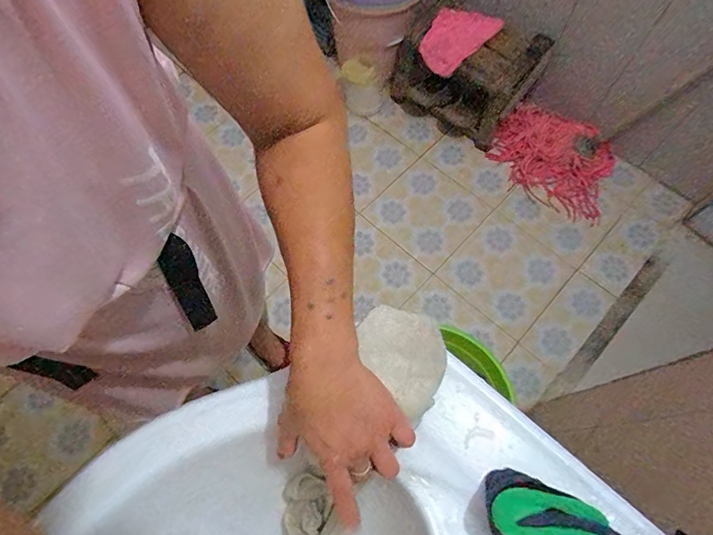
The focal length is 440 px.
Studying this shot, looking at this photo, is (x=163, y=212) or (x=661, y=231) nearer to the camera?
(x=163, y=212)

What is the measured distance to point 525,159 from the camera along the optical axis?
4.631 feet

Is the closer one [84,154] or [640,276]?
[84,154]

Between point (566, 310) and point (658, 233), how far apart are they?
0.349 meters

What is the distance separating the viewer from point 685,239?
1.237 meters

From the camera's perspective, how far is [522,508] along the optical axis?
320 mm

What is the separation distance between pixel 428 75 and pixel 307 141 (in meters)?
1.261

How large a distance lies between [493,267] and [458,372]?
94.9cm

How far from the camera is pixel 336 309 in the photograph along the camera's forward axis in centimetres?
32.8

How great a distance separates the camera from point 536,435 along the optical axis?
0.379 metres

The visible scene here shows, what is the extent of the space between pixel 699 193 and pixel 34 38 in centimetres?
149.3

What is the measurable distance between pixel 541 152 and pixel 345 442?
130.0 centimetres

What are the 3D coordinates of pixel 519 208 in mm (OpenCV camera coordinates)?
(498, -181, 1350)

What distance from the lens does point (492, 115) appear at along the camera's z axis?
137.6 cm

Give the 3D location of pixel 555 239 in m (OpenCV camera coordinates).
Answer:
(0.594, -0.084, 1.317)

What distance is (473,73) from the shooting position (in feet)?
4.473

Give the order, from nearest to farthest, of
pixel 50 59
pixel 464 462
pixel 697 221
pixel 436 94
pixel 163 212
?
pixel 50 59 < pixel 163 212 < pixel 464 462 < pixel 697 221 < pixel 436 94

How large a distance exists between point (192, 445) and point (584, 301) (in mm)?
1165

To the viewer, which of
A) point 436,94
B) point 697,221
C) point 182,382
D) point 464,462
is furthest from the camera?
point 436,94

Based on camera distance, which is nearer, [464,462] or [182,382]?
[464,462]

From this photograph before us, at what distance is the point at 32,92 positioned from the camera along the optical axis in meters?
0.189

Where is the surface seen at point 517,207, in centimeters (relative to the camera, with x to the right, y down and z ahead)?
(49.4, -18.4, 135.2)

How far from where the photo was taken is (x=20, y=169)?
20.9cm
